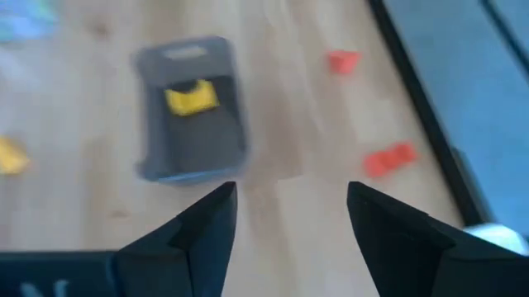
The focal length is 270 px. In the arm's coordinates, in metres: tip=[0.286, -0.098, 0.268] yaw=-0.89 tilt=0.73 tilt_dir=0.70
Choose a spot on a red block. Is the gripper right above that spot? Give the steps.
Red block: at (342, 58)
Where the gripper would land: (276, 234)
Gap right in the image ≈ 0.109 m
Gap up in the image ≈ 0.270 m
Image right, in the arm's axes = (cos(yaw), sin(yaw)) = (cos(-0.89), sin(-0.89)) = (0.629, -0.777)
Image up, in the arm's axes = (-sin(yaw), cos(yaw)) = (0.777, 0.629)
Move = gap right × image right + gap up × image up = 0.109 × (0.629, -0.777) + 0.270 × (0.777, 0.629) = (0.278, 0.085) m
Goal = tip + move = (0.286, -0.098) + (0.278, 0.085) = (0.564, -0.013) m
Length of the move = √(0.278² + 0.085²) = 0.291 m
Lined up (within 0.02 m)? 0.291 ≥ 0.02, so no
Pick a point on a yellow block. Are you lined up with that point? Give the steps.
Yellow block: at (197, 101)
Where the gripper would land: (276, 234)
Gap right in the image ≈ -0.124 m
Gap up in the image ≈ 0.198 m
Image right, in the arm's axes = (cos(yaw), sin(yaw)) = (cos(-0.89), sin(-0.89)) = (0.629, -0.777)
Image up, in the arm's axes = (-sin(yaw), cos(yaw)) = (0.777, 0.629)
Move = gap right × image right + gap up × image up = -0.124 × (0.629, -0.777) + 0.198 × (0.777, 0.629) = (0.076, 0.221) m
Goal = tip + move = (0.286, -0.098) + (0.076, 0.221) = (0.362, 0.123) m
Length of the move = √(0.076² + 0.221²) = 0.234 m
Lined up (within 0.02 m)? 0.234 ≥ 0.02, so no
